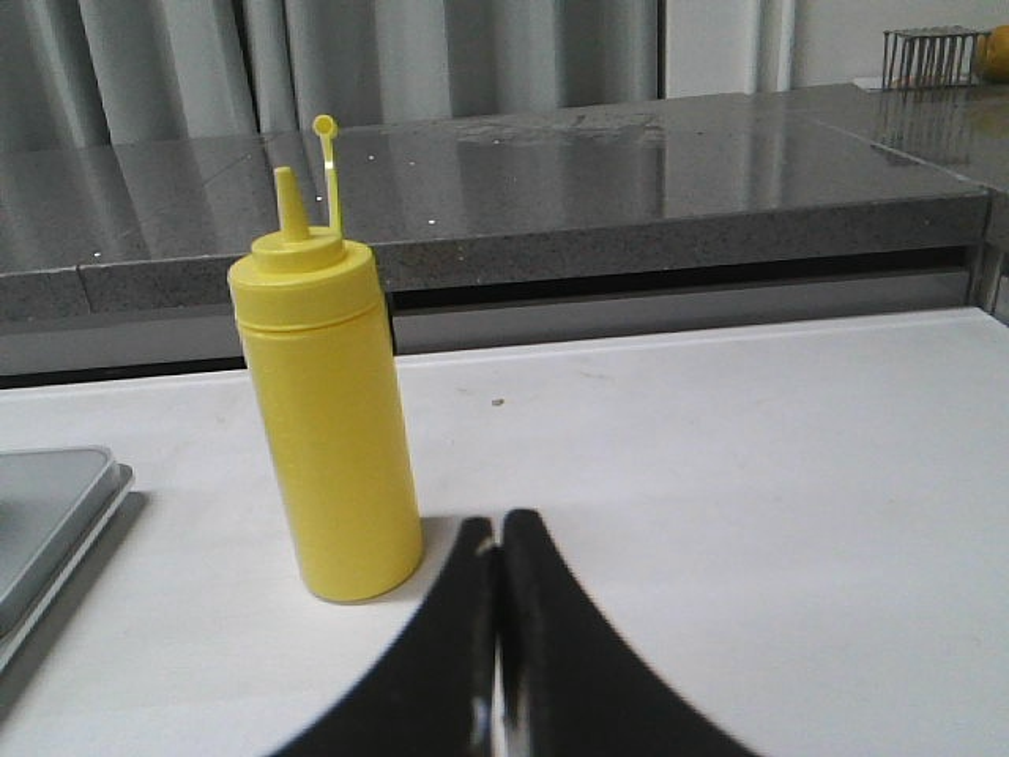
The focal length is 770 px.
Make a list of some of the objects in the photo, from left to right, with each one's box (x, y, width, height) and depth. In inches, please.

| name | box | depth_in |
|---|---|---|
| gray tray | [0, 446, 132, 226] | 16.1 |
| yellow squeeze bottle | [229, 167, 194, 434] | 12.4 |
| black wire basket | [881, 25, 108, 65] | 38.5 |

